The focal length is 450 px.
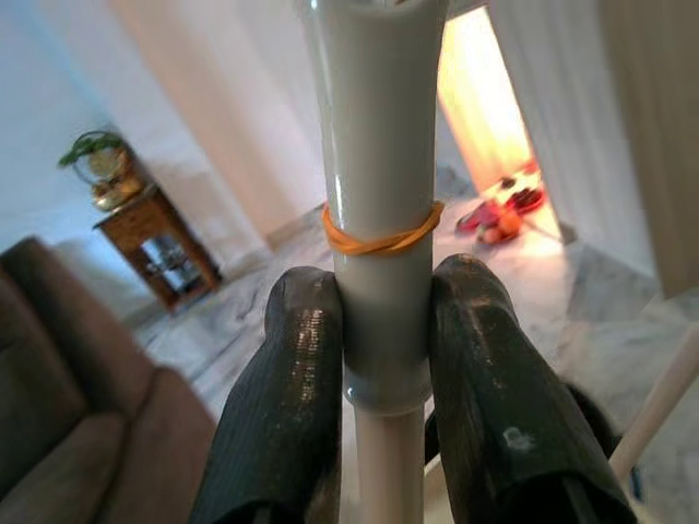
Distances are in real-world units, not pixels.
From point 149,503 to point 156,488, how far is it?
27 millimetres

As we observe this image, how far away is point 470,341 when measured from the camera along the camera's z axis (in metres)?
0.070

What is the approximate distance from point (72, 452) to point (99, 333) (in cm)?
22.9

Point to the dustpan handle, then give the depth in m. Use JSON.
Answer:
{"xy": [377, 197], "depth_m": 0.076}

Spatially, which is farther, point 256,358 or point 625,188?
point 625,188

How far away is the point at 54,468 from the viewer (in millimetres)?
769

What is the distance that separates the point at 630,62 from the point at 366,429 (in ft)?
3.253

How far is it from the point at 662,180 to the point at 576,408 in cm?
111.7

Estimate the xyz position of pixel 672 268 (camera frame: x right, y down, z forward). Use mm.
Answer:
(775, 17, 1070)

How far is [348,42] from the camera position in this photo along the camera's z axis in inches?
2.53

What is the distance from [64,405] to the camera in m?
0.820

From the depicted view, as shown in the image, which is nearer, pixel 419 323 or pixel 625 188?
pixel 419 323

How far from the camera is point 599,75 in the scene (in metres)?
0.916

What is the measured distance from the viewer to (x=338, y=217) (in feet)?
0.271

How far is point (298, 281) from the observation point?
89 mm

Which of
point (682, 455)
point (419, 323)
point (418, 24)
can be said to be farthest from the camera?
point (682, 455)

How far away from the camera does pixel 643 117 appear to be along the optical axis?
88.8 centimetres

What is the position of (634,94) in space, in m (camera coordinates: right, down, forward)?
(0.553, -0.328, 0.867)
